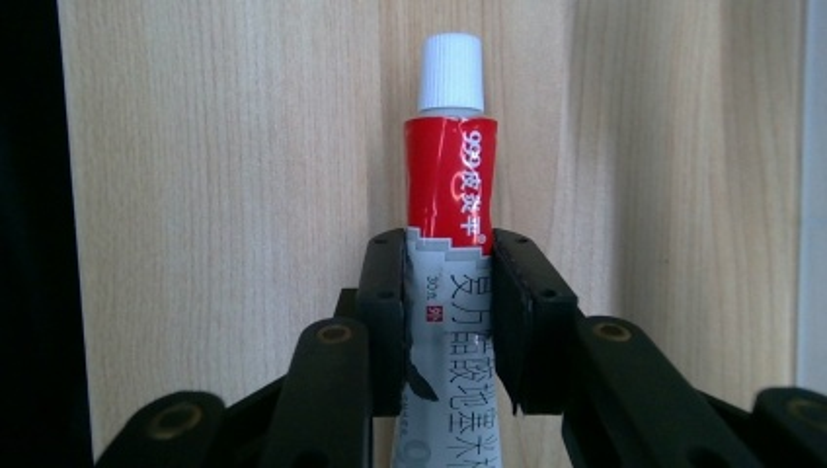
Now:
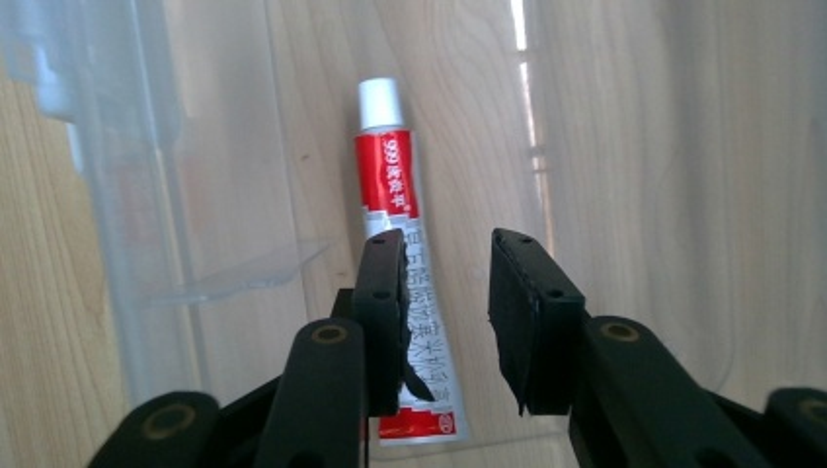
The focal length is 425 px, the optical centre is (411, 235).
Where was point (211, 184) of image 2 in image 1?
[710, 133]
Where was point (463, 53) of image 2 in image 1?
out of view
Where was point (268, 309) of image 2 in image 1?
[755, 310]
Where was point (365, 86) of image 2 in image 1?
moved
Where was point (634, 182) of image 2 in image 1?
out of view
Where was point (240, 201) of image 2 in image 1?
[744, 161]
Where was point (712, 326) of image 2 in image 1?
out of view
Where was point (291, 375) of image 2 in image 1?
on the gripper
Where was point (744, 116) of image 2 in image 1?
out of view
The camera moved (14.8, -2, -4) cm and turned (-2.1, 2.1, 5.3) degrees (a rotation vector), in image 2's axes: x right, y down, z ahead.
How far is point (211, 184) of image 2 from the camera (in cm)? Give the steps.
Match in image 1: (710, 133)
Lens distortion: small
Without the rotation = (710, 133) rotated by (2.1, -2.1, -5.3) degrees = (679, 93)
Parallax in x = 679 - 211 = 468 px
Pixels from centre = 679 - 411 = 268 px
Depth = (focal length × move right - pixels from centre × move ahead) / parallax = (425 × 14.8 - 268 × (-4)) / 468 = (6290 - (-1072)) / 468 = 7362 / 468 = 15.7 cm
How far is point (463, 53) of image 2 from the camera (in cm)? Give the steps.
Match in image 1: out of view, so can't triangulate
Depth ≈ 15.8 cm
